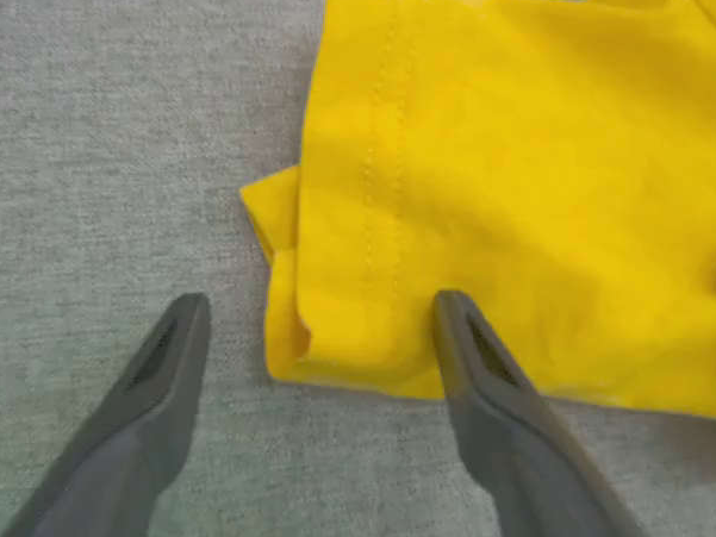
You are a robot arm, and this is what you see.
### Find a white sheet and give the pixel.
No white sheet in this image.

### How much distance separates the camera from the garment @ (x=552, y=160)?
4.7 inches.

